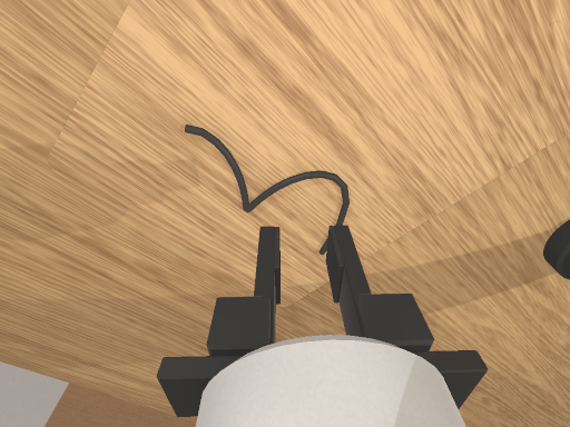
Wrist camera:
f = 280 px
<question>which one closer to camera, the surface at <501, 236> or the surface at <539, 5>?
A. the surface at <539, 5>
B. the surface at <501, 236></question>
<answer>A. the surface at <539, 5></answer>
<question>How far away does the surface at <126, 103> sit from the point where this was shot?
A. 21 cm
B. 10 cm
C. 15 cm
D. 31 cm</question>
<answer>A. 21 cm</answer>
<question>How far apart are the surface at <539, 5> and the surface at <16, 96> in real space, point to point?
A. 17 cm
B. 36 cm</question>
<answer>B. 36 cm</answer>
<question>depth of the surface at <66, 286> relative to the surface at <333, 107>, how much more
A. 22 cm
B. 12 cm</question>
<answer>B. 12 cm</answer>
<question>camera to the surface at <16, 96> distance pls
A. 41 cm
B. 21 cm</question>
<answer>B. 21 cm</answer>
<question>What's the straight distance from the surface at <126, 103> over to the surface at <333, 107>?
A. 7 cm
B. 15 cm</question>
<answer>B. 15 cm</answer>
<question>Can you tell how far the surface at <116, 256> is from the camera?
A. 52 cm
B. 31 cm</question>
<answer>B. 31 cm</answer>
